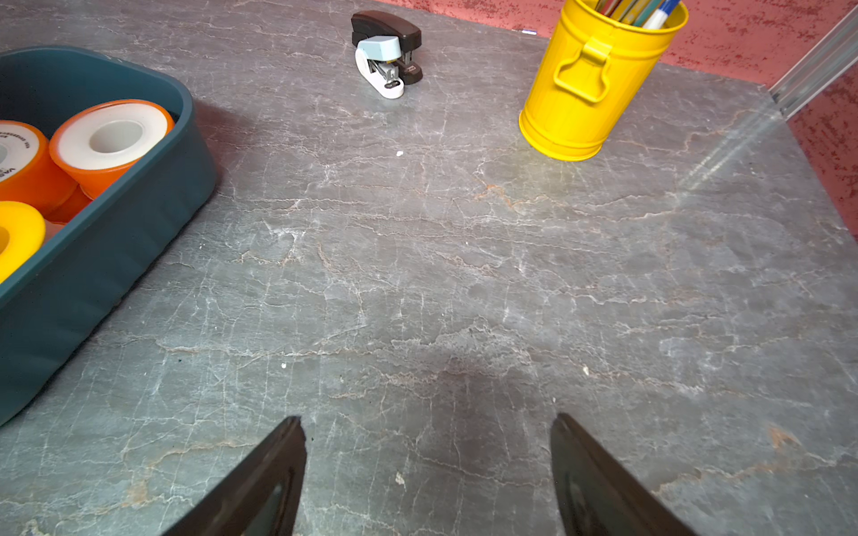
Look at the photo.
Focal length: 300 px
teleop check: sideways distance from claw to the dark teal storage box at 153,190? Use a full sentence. The left/right displacement of the dark teal storage box at 153,190 relative to the tool tip is 17.4 cm left.
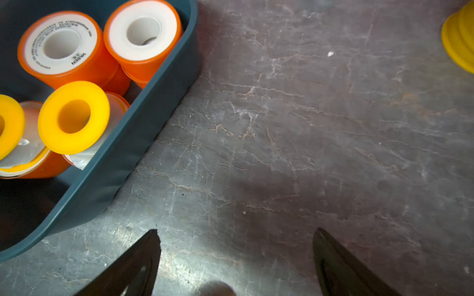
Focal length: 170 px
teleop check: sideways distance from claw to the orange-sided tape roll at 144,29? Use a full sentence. The left/right displacement of the orange-sided tape roll at 144,29 relative to the tool tip is 8.9 cm left.
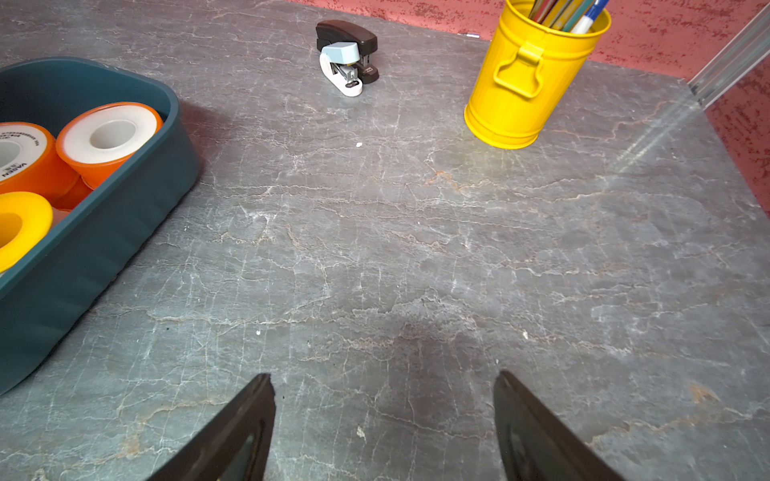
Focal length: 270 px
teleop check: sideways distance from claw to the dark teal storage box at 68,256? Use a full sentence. The left/right displacement of the dark teal storage box at 68,256 relative to the tool tip is 19.2 cm left.
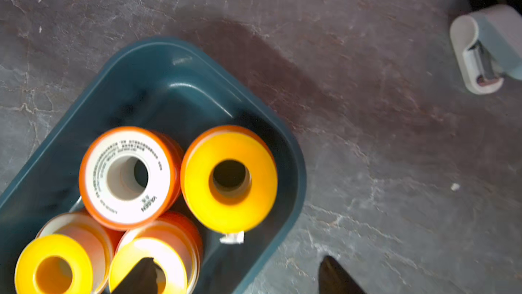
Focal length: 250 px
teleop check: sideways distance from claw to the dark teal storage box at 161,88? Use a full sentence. The left/right displacement of the dark teal storage box at 161,88 relative to the tool tip is 6.9 cm left.
